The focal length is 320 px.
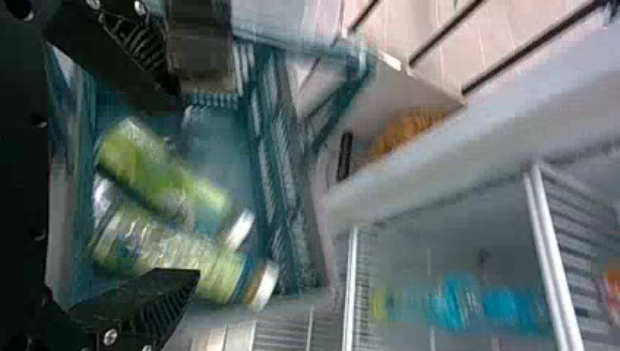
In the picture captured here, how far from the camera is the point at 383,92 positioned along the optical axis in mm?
1238

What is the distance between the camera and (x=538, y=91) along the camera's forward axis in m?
0.25

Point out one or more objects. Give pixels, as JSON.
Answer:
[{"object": "basket", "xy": [282, 152]}]

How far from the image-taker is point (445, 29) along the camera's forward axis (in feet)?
3.43

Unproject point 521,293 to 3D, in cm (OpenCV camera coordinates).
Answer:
(28.0, 16.2, 42.7)

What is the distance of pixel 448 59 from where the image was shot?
1302mm

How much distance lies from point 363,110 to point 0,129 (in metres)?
1.33

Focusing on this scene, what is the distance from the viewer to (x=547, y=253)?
26.5 centimetres

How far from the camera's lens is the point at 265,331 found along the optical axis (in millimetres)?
848

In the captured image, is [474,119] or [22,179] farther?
[474,119]

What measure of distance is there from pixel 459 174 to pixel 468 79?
115.1cm

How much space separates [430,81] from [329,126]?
1.04 meters

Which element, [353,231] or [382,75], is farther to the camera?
[382,75]

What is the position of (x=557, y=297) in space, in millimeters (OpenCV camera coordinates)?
(192, 98, 249)

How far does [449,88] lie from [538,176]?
1.05 m

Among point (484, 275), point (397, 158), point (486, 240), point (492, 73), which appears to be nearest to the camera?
point (397, 158)

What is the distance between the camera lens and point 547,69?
24.9 cm

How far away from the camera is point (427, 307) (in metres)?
0.39
